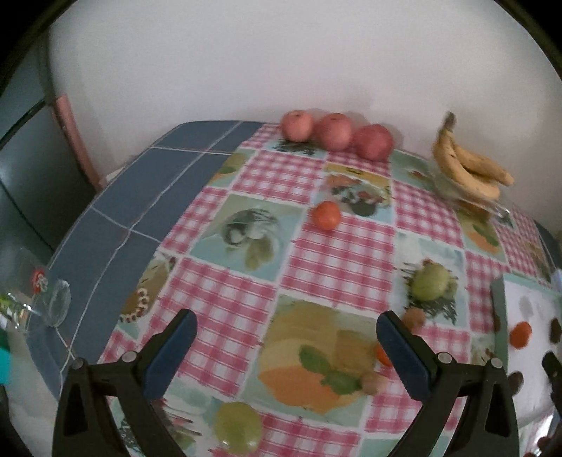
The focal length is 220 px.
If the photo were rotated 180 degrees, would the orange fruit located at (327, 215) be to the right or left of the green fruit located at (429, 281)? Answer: right
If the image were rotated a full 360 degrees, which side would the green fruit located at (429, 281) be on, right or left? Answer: right
